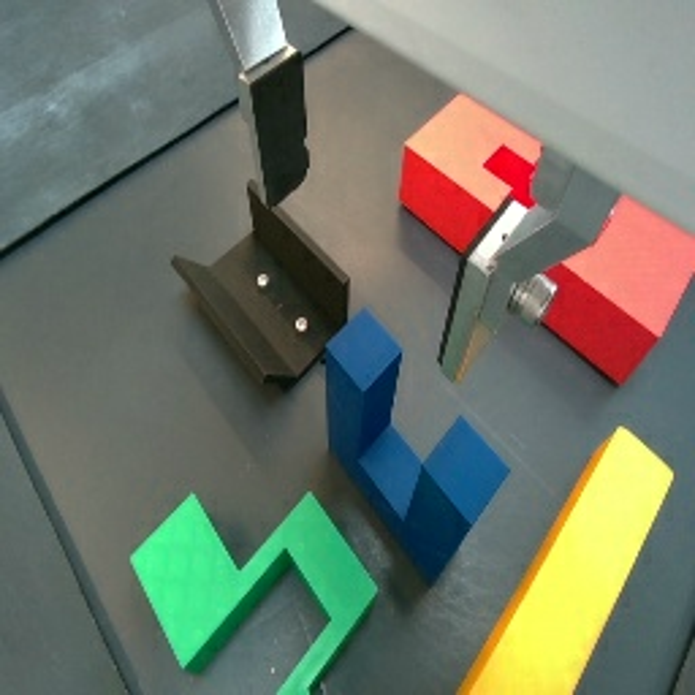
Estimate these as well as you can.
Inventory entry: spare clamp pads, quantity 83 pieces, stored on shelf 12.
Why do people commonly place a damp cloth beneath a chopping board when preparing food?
A damp cloth keeps the chopping board from sliding on the worktop.
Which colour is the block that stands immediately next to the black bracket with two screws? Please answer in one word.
Blue
From the camera, how far is the fixture at [267, 294], in inches? Digits only.
14.3
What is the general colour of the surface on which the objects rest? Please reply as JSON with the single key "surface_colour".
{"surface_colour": "dark grey"}
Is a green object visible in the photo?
Yes, one is visible.
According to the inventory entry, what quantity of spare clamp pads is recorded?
83 pieces
